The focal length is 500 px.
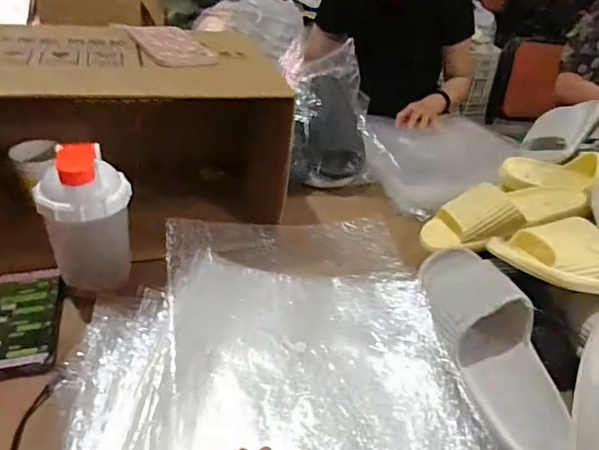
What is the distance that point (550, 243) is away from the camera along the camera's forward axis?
1.933ft

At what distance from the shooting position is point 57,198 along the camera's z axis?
1.822 feet

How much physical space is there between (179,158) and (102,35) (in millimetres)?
238

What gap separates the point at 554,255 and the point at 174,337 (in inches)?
17.49

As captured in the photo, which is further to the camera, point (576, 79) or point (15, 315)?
point (576, 79)

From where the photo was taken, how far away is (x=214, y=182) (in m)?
0.950

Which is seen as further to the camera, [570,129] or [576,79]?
[576,79]

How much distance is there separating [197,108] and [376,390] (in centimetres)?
60.2

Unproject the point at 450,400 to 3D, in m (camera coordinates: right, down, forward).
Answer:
(0.157, 0.182, 0.513)

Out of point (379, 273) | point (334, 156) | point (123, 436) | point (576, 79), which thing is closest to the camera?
point (123, 436)

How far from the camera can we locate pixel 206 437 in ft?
1.549

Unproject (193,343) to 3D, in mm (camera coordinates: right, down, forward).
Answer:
(-113, 127, 545)

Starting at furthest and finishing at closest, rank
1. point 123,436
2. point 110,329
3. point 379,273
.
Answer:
point 379,273
point 110,329
point 123,436

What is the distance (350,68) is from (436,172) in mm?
301

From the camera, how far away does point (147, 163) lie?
915 millimetres

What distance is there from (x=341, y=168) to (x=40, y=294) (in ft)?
1.763

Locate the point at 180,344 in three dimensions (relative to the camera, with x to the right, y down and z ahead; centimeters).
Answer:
(-12.5, 12.6, 54.0)

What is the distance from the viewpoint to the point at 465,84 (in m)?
1.490

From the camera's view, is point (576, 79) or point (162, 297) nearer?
point (162, 297)

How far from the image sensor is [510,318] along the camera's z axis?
1.845 feet

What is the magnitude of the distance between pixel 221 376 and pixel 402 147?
2.412 feet

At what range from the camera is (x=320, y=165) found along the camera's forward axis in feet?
3.087

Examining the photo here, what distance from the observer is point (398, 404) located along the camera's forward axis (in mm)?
517
